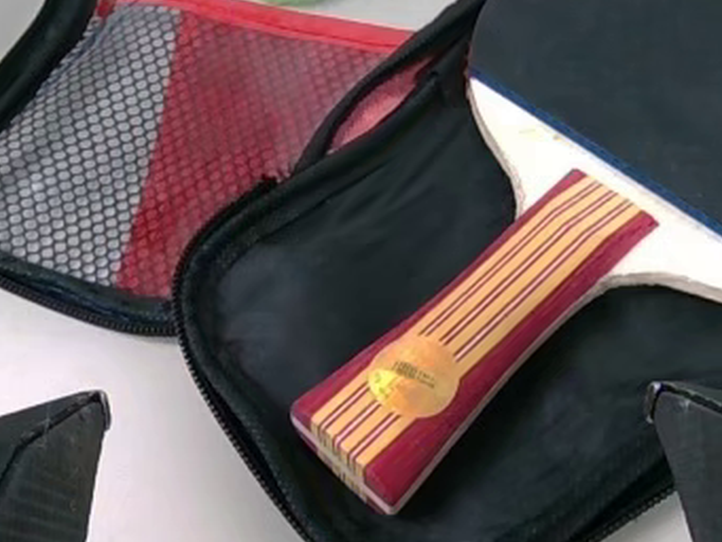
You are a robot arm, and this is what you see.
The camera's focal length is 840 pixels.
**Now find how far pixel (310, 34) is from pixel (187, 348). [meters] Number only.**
0.127

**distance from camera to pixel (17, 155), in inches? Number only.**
10.5

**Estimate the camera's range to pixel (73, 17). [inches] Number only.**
11.6

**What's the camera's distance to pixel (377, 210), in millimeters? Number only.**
237

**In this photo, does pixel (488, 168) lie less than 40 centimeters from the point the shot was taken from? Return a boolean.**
True

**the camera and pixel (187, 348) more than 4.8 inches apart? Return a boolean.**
True

